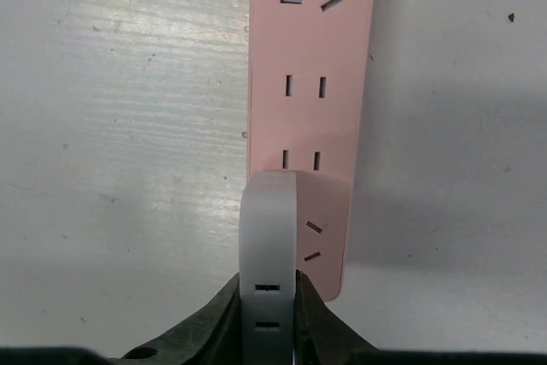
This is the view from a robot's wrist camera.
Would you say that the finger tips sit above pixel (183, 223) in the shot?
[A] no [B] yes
[A] no
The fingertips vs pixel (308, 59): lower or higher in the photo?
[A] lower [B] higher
[A] lower
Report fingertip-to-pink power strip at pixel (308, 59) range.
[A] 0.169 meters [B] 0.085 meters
[B] 0.085 meters
